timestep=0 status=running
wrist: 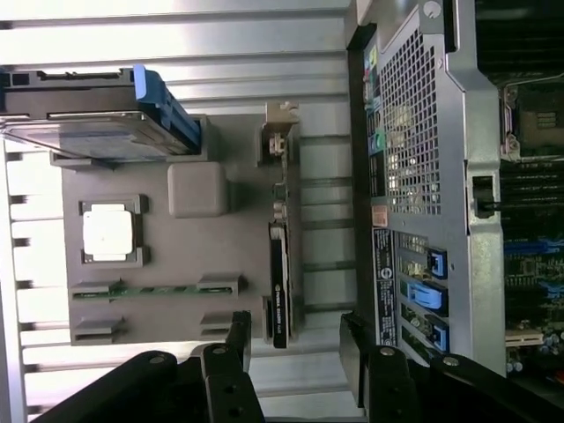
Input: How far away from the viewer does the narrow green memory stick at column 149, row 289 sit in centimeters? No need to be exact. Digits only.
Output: 31
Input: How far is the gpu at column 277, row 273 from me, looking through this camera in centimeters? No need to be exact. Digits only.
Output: 25
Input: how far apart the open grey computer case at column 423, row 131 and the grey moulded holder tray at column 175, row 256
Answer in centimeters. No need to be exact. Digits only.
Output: 23
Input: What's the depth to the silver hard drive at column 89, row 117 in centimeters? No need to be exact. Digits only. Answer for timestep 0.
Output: 17
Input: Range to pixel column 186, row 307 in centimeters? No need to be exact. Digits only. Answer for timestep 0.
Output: 32
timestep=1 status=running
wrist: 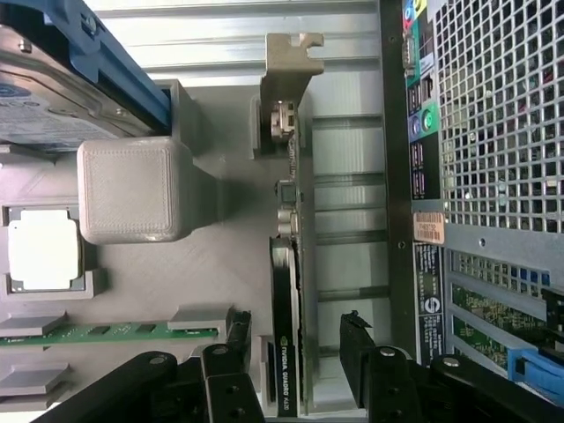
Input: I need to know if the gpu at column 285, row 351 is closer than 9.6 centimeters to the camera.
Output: no
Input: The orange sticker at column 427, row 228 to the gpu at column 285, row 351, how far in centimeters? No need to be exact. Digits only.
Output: 11
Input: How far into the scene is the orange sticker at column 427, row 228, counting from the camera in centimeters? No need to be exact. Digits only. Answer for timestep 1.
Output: 20
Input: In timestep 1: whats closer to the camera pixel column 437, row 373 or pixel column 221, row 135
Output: pixel column 437, row 373
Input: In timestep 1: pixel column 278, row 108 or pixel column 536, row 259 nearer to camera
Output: pixel column 536, row 259
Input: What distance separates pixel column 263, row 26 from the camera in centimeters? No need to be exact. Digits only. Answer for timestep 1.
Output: 24
